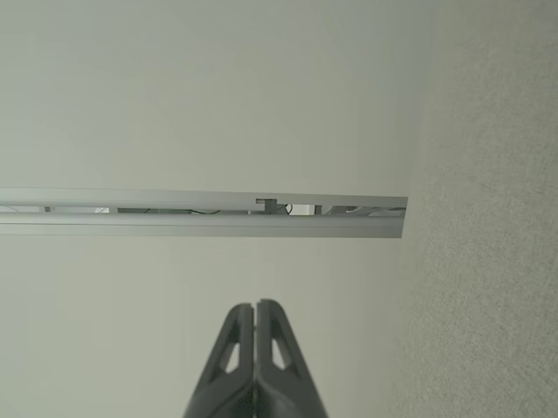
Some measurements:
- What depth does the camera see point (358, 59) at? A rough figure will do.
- 66 centimetres
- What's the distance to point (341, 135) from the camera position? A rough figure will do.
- 69 centimetres
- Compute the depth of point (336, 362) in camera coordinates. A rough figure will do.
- 78 centimetres
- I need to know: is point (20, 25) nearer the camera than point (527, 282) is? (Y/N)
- N
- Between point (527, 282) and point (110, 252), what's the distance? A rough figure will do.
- 62 centimetres
